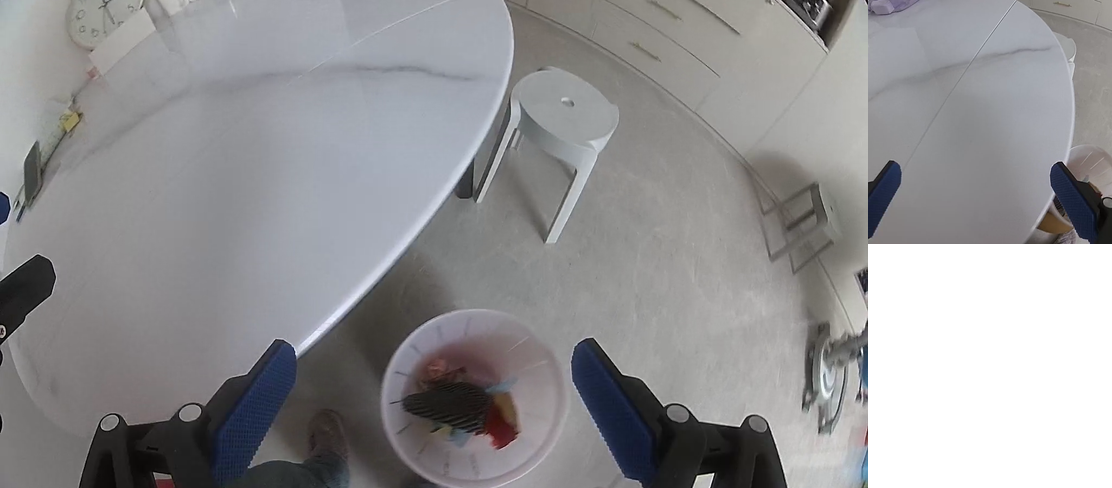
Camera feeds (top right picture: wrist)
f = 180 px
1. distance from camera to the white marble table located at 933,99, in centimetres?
34.5cm
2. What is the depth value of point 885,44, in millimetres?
474mm
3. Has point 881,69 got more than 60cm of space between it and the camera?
no
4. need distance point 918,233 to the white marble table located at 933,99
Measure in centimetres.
24.3cm
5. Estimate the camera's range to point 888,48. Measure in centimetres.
46.1cm
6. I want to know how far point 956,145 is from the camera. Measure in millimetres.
295mm
